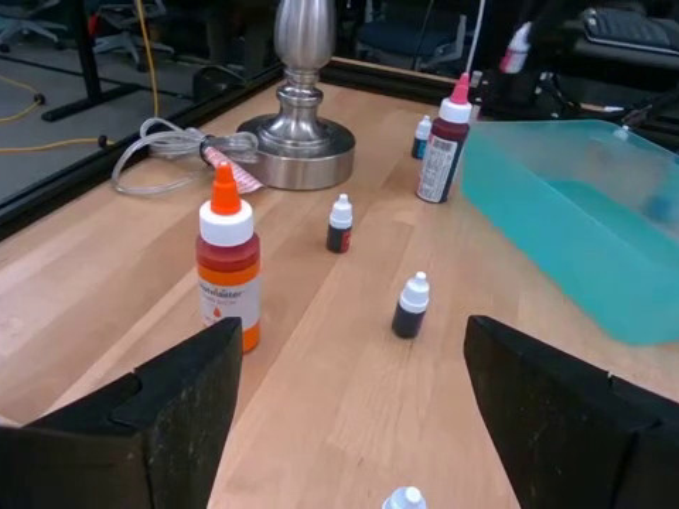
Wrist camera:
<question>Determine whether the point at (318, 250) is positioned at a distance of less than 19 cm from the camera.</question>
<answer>nope</answer>
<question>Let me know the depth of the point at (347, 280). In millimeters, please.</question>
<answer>352 mm</answer>
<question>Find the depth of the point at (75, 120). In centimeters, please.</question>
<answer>271.3 cm</answer>
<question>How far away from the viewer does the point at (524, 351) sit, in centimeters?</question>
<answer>8.6 cm</answer>
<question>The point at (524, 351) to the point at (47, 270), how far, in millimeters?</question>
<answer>341 mm</answer>
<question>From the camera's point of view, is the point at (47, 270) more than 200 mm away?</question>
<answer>yep</answer>
